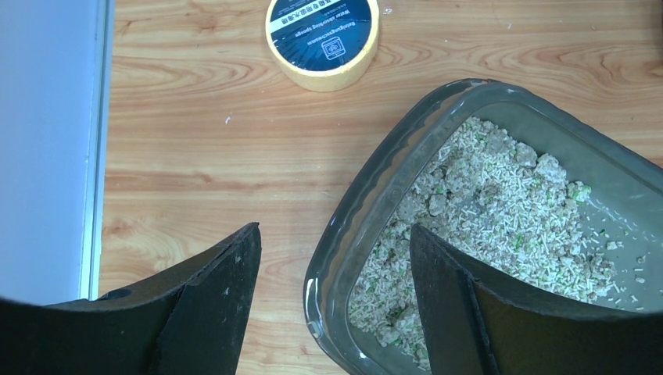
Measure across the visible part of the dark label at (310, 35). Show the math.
Physical size ≈ 8.9 cm
Edge pixels: (271, 35), (367, 35)
Size in pixels = 367 - 271 = 96 px
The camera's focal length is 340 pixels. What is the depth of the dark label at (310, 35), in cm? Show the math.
Depth = focal length · physical size / size in pixels = 340 · 8.9 / 96 = 31.5 cm
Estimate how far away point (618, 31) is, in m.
0.327
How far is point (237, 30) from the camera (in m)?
0.356
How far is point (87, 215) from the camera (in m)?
0.378
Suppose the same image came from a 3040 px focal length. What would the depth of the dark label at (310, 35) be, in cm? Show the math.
Depth = focal length · physical size / size in pixels = 3040 · 8.9 / 96 = 281.8 cm
